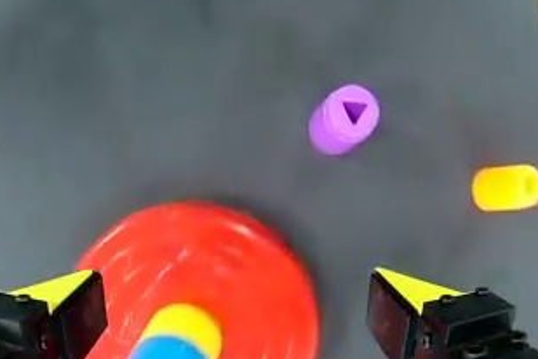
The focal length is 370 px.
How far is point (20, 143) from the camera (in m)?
0.247
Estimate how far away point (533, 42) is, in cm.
24.3
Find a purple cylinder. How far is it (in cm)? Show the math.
Position in the image: (345, 119)
Edges: (324, 100), (363, 140)
Apparent span = √((363 − 324)² + (140 − 100)²) = 56 px
Physical span ≈ 3.0 cm
Distance = focal length × physical span / apparent span = 370 × 3.0 / 56 = 19.8 cm
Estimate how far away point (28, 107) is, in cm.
25.0
